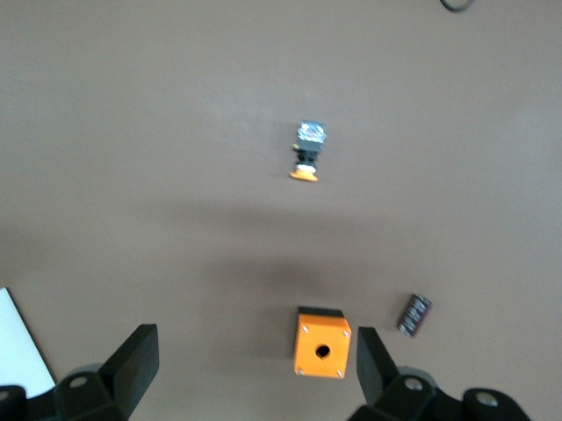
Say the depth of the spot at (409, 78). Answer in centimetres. About 48.6 cm.
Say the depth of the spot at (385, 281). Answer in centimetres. About 53.4 cm.
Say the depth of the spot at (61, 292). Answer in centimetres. About 52.3 cm.
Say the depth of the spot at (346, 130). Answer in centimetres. About 49.5 cm.
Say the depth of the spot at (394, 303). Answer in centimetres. About 54.1 cm.
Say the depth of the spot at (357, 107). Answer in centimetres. About 49.1 cm.
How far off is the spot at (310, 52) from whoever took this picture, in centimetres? About 47.7 cm.
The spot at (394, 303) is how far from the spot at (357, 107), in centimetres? About 31.1 cm.
